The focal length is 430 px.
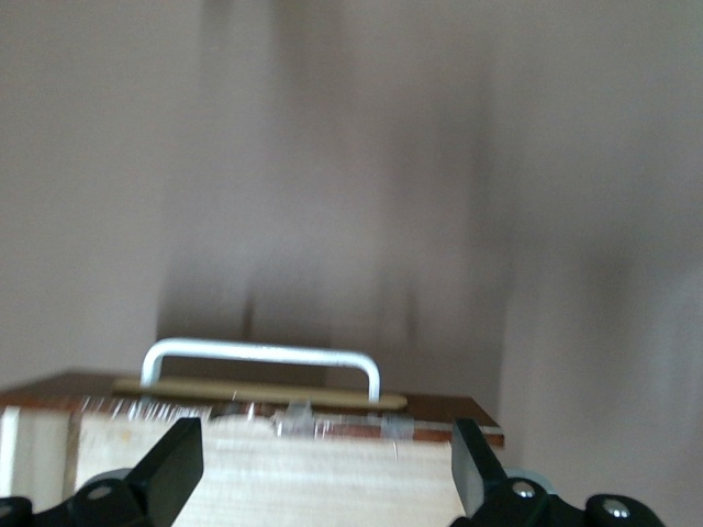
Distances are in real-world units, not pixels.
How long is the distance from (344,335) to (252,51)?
0.31 meters

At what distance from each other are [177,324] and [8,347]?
184 millimetres

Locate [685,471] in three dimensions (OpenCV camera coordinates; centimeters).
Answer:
(34.9, 21.5, 44.6)

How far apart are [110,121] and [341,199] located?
0.25 meters

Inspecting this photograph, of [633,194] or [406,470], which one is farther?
[633,194]

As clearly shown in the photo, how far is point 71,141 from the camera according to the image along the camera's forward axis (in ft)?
1.44

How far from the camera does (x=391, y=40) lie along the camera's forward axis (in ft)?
1.42

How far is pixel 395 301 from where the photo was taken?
443 mm

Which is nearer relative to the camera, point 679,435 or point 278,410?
point 278,410

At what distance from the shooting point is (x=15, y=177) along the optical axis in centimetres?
44.1

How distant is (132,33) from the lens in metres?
0.43

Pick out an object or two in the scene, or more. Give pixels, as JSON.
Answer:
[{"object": "white handle", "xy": [260, 357]}]

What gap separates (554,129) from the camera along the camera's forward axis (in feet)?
1.43

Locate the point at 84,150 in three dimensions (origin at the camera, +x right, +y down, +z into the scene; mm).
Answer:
(-282, -122, 439)

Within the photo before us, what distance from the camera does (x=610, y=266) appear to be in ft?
1.44

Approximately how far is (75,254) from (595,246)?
54.4 cm

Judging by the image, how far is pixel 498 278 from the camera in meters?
0.44

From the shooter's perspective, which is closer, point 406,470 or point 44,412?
point 44,412
